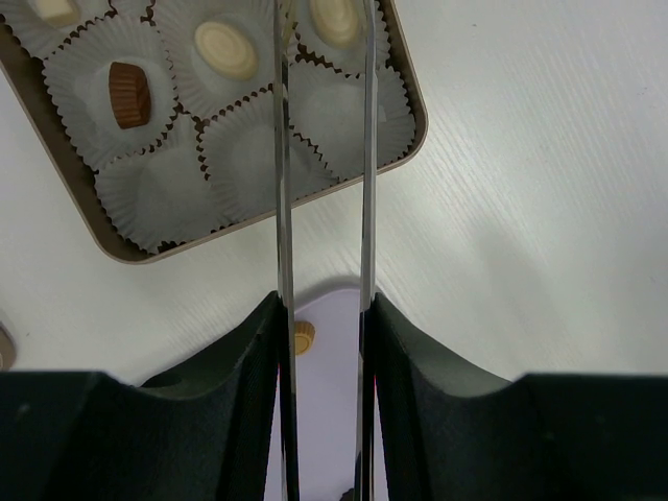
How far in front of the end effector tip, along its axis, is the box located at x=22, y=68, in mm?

119 mm.

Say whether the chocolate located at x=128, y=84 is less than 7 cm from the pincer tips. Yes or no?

No.

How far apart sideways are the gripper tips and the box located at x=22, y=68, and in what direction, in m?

0.151 m to the left.

